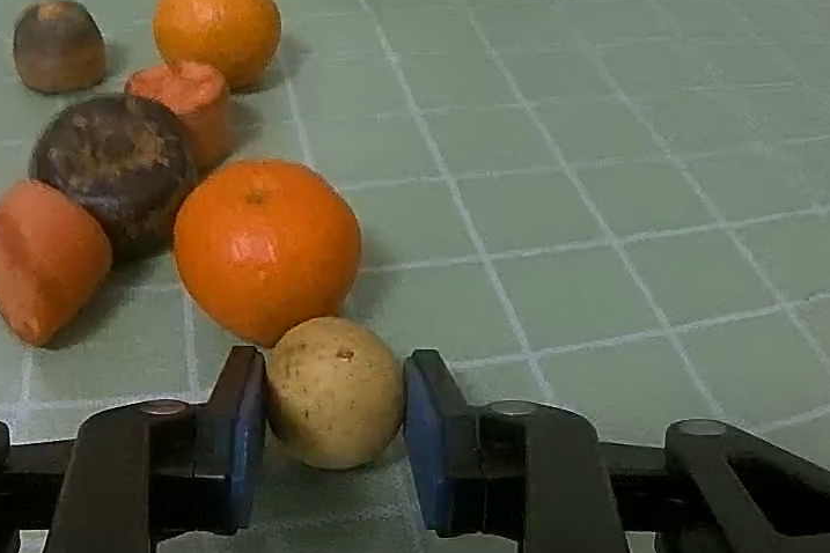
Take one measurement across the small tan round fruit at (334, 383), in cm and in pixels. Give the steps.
Actual size ≈ 2.7 cm
Opposite edges: (332, 316), (338, 470)
Apparent size = √((338 - 332)² + (470 - 316)²) = 154 px
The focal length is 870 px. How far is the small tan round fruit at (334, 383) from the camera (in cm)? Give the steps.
Distance = focal length · actual size / apparent size = 870 · 2.7 / 154 = 15.3 cm
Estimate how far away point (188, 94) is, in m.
0.23
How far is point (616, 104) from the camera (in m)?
0.28
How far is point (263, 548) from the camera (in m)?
0.15
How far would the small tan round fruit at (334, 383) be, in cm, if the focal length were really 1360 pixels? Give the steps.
Distance = focal length · actual size / apparent size = 1360 · 2.7 / 154 = 23.8 cm
